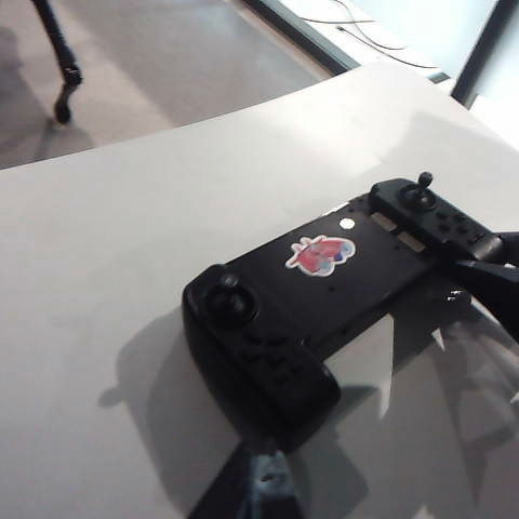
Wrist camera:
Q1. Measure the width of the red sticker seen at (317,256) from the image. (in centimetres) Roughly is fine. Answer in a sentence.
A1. To fit around the red sticker seen at (317,256), the fingers should spread 4 cm.

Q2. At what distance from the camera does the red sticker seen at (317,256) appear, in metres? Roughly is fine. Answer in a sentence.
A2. From the viewpoint of this photo, the red sticker seen at (317,256) is 0.33 m away.

